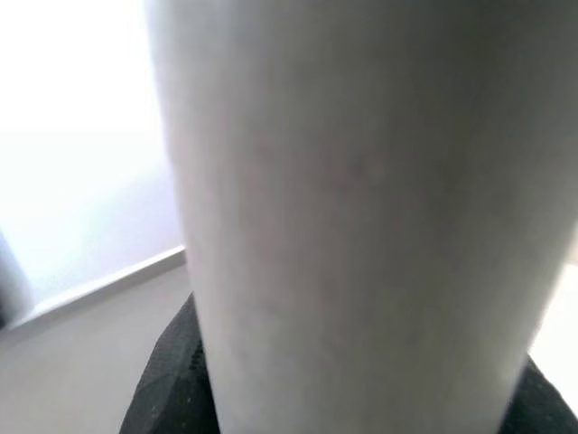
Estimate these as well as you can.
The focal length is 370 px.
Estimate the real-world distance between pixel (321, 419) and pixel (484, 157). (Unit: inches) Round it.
2 in

